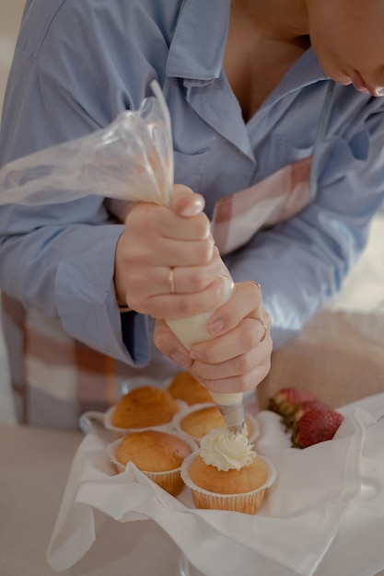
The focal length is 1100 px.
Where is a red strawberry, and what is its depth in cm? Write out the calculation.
Position in the image: (316, 427)
Edge pixels: (292, 440), (342, 414)
Size in pixels = √((342 - 292)² + (440 - 414)²) = 56 px
Actual size ≈ 4.4 cm
Depth = focal length · actual size / size in pixels = 1100 · 4.4 / 56 = 86.4 cm
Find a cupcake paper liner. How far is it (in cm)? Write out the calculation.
Position in the image: (228, 500)
Edge pixels: (186, 485), (264, 494)
Size in pixels = √((264 - 186)² + (494 - 485)²) = 79 px
Actual size ≈ 5.7 cm
Depth = focal length · actual size / size in pixels = 1100 · 5.7 / 79 = 79.4 cm
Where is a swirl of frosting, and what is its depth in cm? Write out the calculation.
Position in the image: (226, 449)
Edge pixels: (200, 443), (255, 455)
Size in pixels = √((255 - 200)² + (455 - 443)²) = 56 px
Actual size ≈ 4.1 cm
Depth = focal length · actual size / size in pixels = 1100 · 4.1 / 56 = 80.5 cm
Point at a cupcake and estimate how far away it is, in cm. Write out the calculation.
Position in the image: (227, 473)
Edge pixels: (187, 456), (266, 489)
Size in pixels = √((266 - 187)² + (489 - 456)²) = 86 px
Actual size ≈ 6.2 cm
Depth = focal length · actual size / size in pixels = 1100 · 6.2 / 86 = 79.3 cm
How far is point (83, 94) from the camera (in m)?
0.866
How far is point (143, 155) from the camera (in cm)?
70.3
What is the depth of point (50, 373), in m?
1.082
